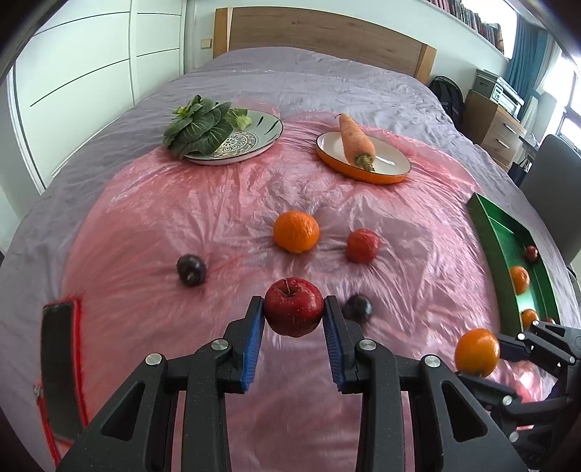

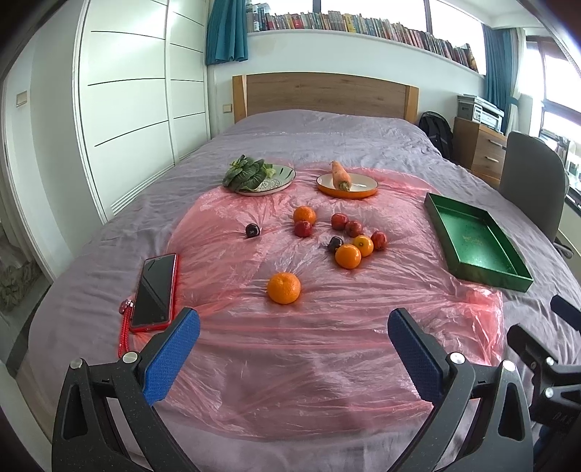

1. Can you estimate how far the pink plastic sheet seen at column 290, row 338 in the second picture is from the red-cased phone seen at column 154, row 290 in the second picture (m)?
I get 0.227 metres.
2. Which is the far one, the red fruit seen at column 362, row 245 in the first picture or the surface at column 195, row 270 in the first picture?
It's the red fruit seen at column 362, row 245 in the first picture.
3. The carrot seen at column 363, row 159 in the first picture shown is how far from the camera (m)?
The camera is 0.297 metres from the carrot seen at column 363, row 159 in the first picture shown.
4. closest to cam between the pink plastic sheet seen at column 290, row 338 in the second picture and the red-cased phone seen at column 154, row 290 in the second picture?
It looks like the pink plastic sheet is nearer.
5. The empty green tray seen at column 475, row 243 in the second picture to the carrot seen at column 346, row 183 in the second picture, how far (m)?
Straight line: 0.355 metres.
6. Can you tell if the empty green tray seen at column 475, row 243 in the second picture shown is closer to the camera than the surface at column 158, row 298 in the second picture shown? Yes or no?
No
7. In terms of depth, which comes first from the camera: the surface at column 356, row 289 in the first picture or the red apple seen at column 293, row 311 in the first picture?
The nearer one is the red apple seen at column 293, row 311 in the first picture.
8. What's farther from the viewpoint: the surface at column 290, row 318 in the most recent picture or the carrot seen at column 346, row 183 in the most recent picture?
The carrot seen at column 346, row 183 in the most recent picture is the more distant one.
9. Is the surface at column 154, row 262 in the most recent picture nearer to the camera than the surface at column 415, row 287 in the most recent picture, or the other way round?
It looks like the surface at column 415, row 287 in the most recent picture is nearer.
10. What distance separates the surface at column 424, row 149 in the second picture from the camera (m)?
The surface at column 424, row 149 in the second picture sits about 1.112 metres away.
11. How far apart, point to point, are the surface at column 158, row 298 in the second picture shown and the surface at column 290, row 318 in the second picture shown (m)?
Straight line: 0.204 metres.
